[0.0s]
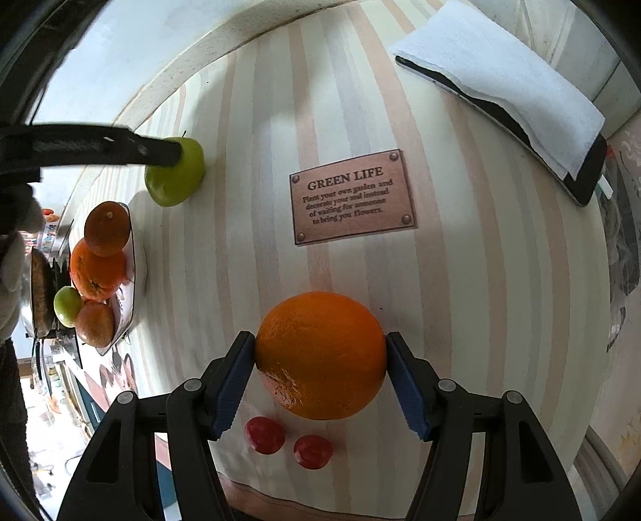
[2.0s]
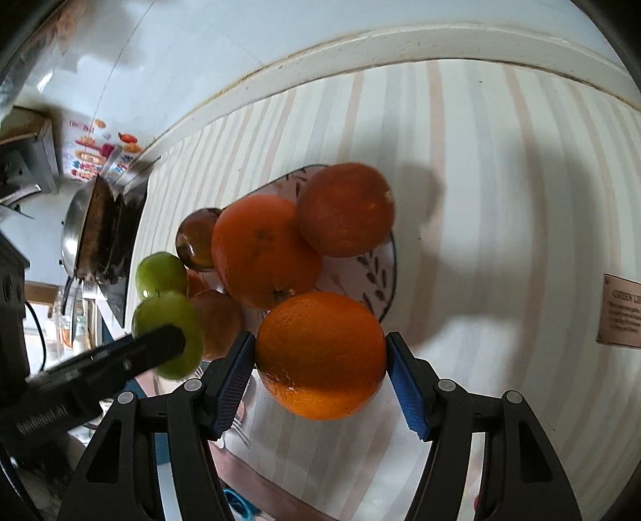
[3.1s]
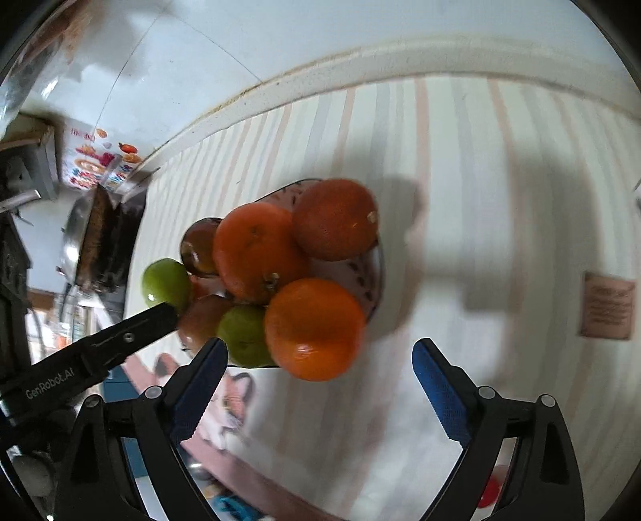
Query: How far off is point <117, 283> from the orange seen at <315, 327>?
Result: 0.729 metres.
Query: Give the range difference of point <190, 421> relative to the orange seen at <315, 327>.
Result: -0.061 metres.
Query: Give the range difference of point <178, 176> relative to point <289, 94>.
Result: 0.153 metres.
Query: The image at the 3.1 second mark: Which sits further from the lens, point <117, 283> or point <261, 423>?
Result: Point <117, 283>.
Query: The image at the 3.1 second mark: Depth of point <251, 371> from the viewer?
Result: 0.240 metres.
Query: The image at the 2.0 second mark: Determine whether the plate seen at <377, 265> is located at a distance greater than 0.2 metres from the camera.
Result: No.
